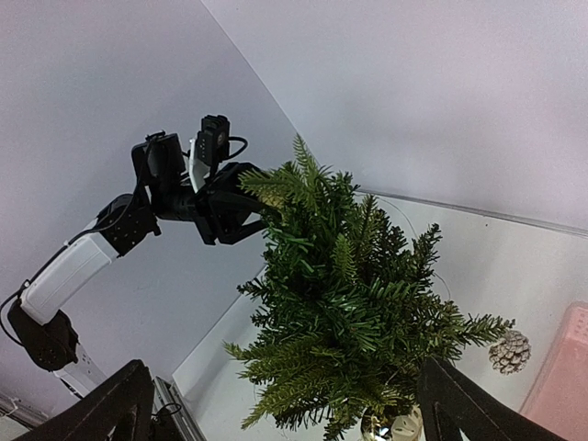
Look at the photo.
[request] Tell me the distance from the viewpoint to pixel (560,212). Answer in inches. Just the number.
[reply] 16.5
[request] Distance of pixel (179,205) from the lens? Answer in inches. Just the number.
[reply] 15.6
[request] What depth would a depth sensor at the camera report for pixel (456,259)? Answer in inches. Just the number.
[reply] 20.8
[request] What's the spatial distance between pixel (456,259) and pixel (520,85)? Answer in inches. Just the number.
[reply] 12.9
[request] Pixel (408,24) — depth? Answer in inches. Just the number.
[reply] 15.3
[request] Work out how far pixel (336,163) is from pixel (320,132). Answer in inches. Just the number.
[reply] 4.0
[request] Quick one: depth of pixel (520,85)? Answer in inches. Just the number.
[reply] 13.2
